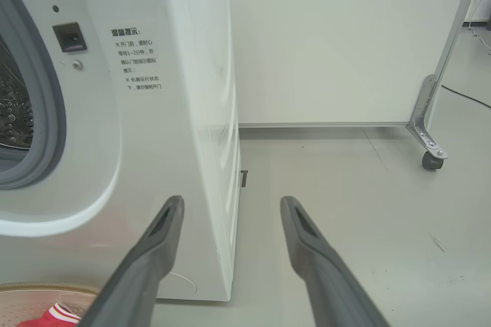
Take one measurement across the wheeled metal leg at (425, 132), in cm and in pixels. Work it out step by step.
Physical size ≈ 23.3 cm
Edge pixels: (420, 89), (430, 169)
Size in pixels = √((430 − 420)² + (169 − 89)²) = 81 px
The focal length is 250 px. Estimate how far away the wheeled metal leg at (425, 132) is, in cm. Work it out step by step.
Distance = focal length × physical size ÷ size in pixels = 250 × 23.3 ÷ 81 = 71.9 cm
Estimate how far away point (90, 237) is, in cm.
33.5
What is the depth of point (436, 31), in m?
0.59
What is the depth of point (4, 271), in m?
0.44
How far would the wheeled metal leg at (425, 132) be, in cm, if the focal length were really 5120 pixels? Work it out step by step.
Distance = focal length × physical size ÷ size in pixels = 5120 × 23.3 ÷ 81 = 1472.8 cm
